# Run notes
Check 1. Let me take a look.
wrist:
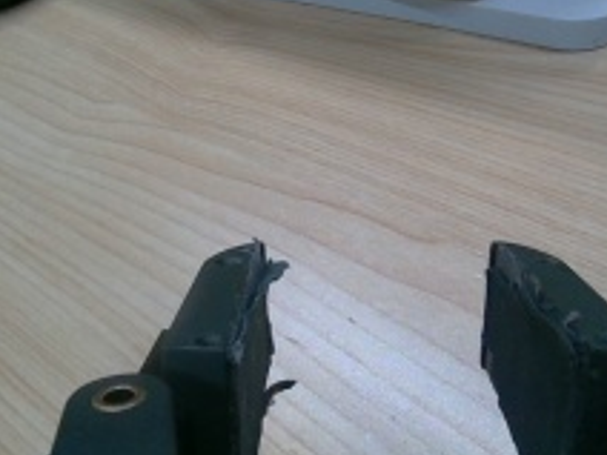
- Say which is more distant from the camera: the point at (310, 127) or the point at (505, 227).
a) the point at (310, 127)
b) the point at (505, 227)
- a)
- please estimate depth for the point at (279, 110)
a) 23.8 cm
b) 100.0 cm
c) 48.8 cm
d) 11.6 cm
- a)
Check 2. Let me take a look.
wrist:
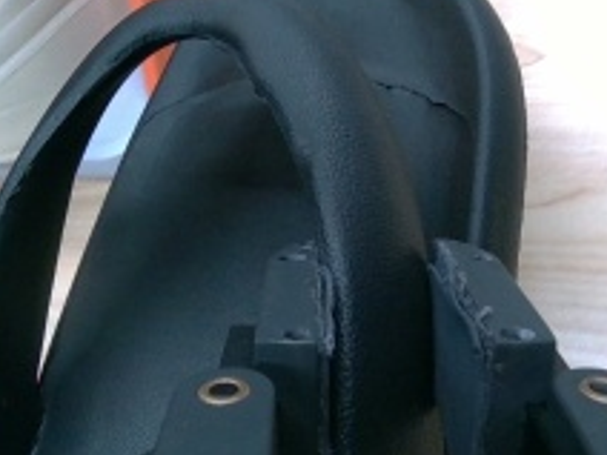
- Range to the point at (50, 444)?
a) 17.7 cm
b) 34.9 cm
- a)
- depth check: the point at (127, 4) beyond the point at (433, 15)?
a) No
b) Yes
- b)
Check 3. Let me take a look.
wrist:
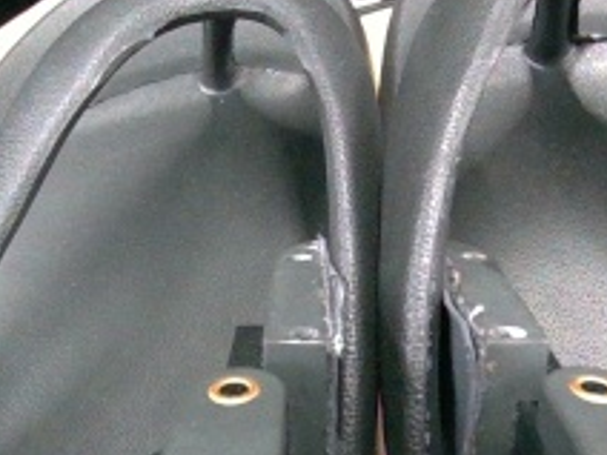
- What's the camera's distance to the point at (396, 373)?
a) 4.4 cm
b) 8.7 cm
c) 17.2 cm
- b)
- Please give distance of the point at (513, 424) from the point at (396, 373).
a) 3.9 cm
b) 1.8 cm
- b)
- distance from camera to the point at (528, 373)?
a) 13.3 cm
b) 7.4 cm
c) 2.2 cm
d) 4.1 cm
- b)
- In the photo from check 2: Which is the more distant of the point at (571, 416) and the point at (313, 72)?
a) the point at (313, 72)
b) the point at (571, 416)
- a)
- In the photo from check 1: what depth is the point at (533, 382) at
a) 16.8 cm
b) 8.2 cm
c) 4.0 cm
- b)
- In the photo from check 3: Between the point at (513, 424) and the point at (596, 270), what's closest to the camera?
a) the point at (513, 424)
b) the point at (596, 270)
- a)
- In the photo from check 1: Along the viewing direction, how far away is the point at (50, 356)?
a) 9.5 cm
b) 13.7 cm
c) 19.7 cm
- c)
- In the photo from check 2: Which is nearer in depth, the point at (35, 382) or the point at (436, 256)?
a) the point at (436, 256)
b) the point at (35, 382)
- a)
